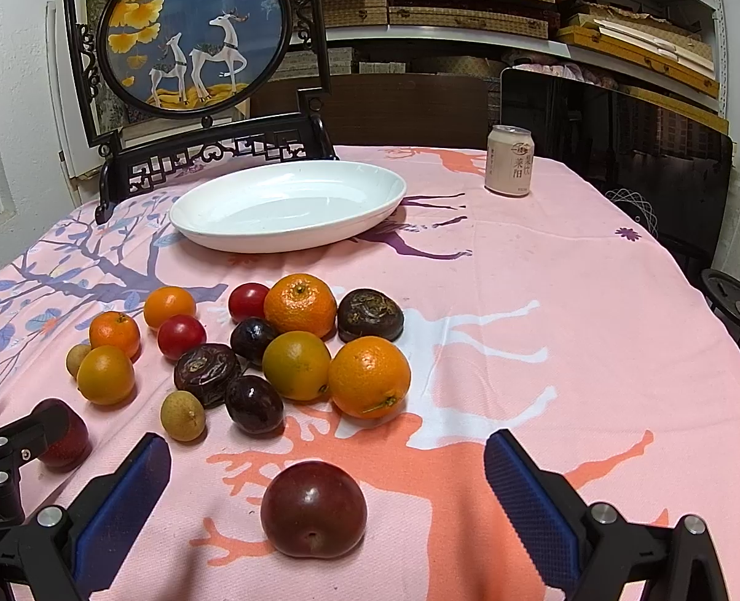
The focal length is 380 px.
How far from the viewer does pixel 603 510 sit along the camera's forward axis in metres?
0.07

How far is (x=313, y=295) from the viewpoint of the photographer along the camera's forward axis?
227 mm

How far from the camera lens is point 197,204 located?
40.8 cm

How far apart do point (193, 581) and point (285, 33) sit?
0.66 m

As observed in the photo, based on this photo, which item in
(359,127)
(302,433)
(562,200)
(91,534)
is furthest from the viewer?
(359,127)

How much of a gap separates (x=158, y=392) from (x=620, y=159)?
255.0 cm

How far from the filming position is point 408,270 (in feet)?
1.02

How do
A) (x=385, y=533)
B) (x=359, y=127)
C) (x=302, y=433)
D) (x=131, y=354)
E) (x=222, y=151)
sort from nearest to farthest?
(x=385, y=533) → (x=302, y=433) → (x=131, y=354) → (x=222, y=151) → (x=359, y=127)

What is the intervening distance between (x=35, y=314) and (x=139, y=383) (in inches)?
7.97

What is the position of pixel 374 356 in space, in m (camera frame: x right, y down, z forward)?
(0.002, 0.026, 0.176)

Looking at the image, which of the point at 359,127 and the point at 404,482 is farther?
the point at 359,127

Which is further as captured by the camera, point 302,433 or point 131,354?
point 131,354

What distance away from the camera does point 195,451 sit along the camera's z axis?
167mm

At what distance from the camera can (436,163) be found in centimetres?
59.7

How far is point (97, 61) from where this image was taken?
38.9cm

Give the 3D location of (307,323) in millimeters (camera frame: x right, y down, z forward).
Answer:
(-37, 14, 223)

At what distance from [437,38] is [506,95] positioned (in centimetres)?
29.6

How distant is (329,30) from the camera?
103.4cm

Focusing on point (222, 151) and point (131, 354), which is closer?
point (131, 354)

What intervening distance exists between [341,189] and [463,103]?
885 millimetres

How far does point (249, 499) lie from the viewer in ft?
0.48

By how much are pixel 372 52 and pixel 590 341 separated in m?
1.30

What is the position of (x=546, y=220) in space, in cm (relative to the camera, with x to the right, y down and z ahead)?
(20.6, -9.5, 40.0)
